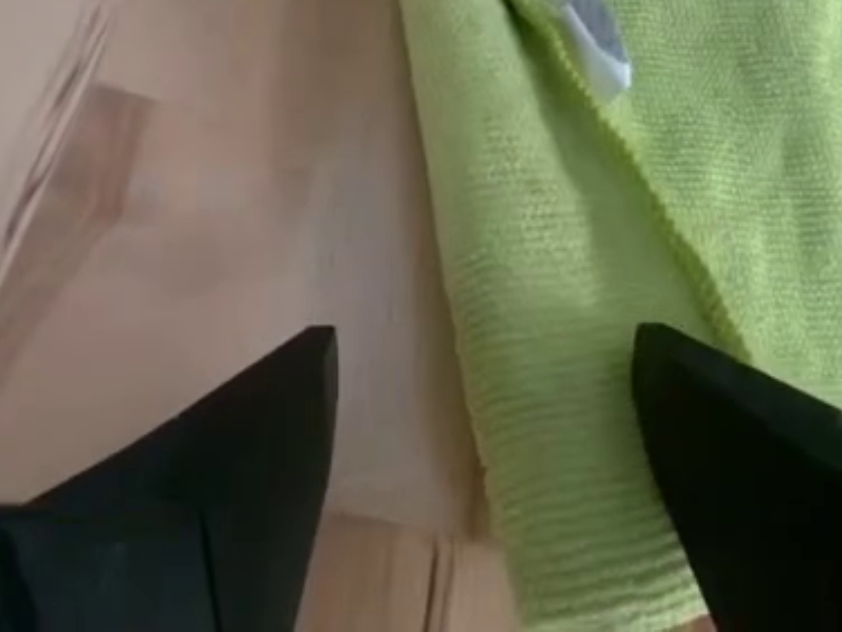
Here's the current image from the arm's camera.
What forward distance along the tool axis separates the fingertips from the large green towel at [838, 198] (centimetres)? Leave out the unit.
5.1
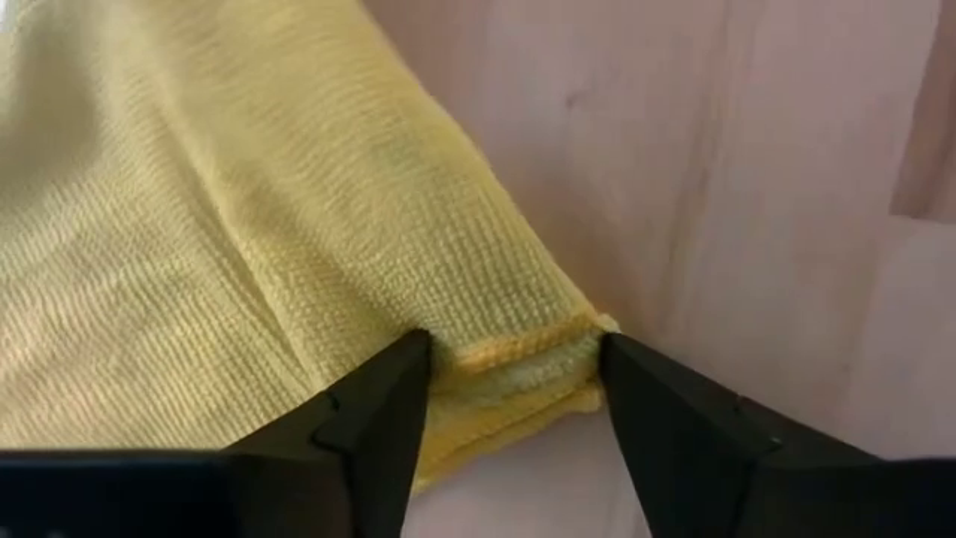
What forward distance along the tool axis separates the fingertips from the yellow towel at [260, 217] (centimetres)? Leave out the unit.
0.9
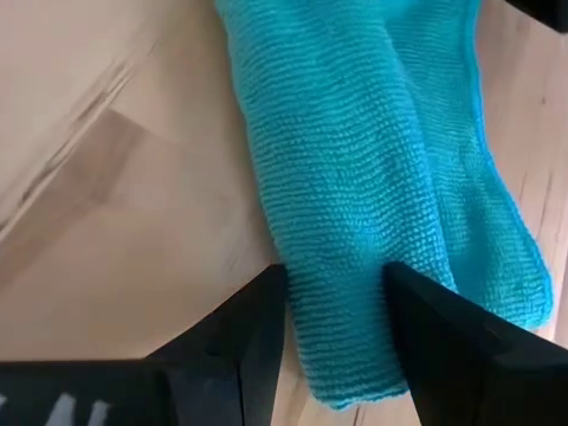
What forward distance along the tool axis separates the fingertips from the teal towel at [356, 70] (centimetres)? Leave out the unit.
2.9
